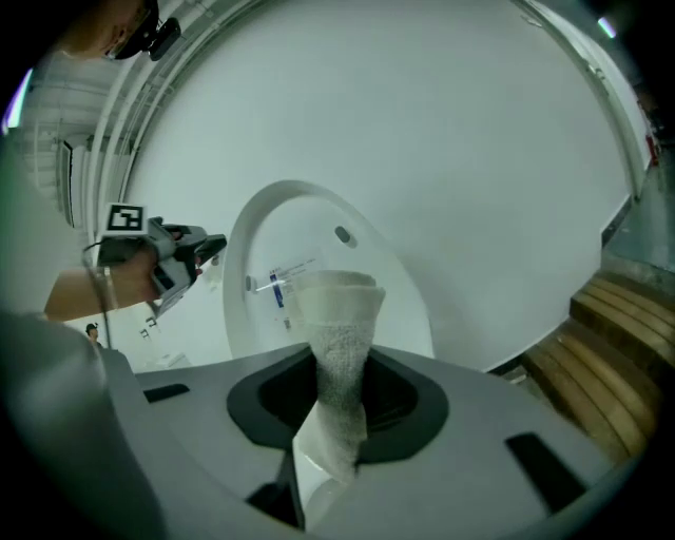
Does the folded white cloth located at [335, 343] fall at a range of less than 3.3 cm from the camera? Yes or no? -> No.
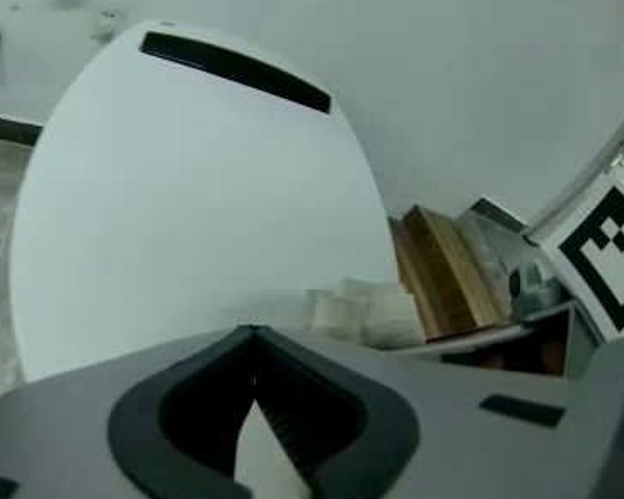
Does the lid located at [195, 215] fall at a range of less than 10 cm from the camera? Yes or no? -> No.
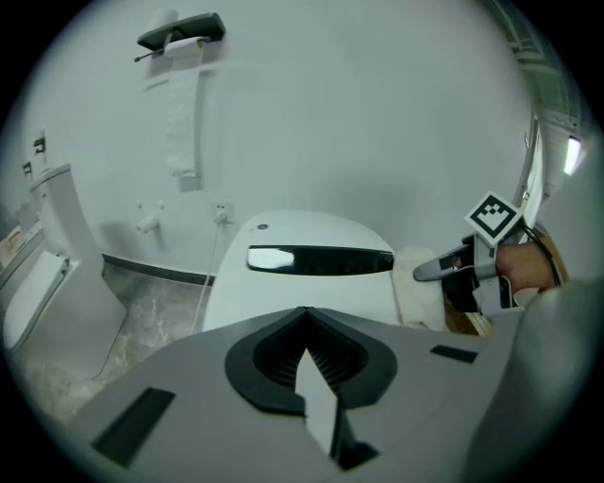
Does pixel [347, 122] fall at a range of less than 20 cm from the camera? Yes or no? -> No.
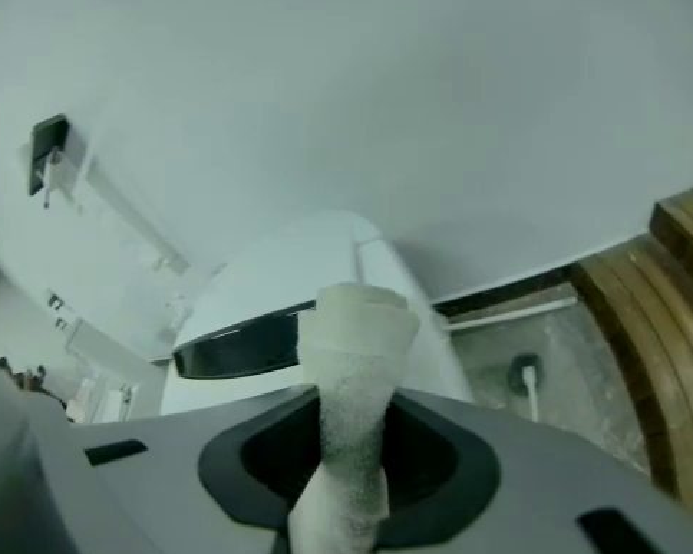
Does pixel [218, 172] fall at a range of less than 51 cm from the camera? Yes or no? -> Yes.
